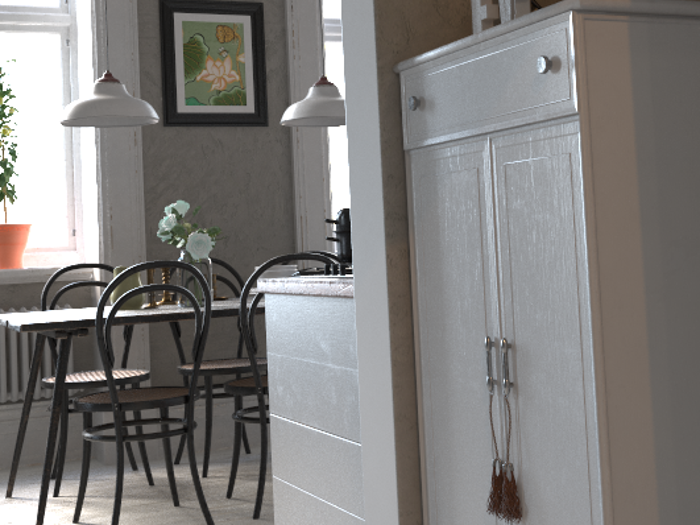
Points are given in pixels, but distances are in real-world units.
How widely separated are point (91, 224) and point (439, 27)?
3.54 metres

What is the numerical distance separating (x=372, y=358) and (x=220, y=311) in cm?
197

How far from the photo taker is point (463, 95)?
6.76 feet

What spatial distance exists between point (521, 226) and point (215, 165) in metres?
3.89

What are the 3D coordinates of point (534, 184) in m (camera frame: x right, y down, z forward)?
(0.30, -0.13, 1.87)

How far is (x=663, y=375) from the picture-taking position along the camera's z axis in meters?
1.77

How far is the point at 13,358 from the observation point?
17.8ft

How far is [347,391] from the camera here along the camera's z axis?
2.67 m

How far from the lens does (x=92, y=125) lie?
15.4 feet

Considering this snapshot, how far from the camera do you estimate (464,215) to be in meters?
2.10

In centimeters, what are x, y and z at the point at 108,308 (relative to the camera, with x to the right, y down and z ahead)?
(-99, 18, 488)

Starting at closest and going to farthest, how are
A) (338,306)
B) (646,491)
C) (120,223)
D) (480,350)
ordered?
(646,491) < (480,350) < (338,306) < (120,223)

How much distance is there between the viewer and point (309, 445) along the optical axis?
9.57ft

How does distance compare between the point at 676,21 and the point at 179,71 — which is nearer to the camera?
the point at 676,21

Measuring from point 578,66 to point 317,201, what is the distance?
13.6 ft

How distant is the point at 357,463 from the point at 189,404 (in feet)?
5.21

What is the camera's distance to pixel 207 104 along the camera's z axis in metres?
5.65

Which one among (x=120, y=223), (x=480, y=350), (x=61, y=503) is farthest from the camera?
(x=120, y=223)

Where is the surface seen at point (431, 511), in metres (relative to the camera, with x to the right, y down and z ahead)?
(0.16, 0.48, 2.29)

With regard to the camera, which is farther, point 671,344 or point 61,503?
point 61,503

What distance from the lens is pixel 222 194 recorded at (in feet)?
18.6

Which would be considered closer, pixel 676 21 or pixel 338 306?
pixel 676 21

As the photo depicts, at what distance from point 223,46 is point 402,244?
3582 mm
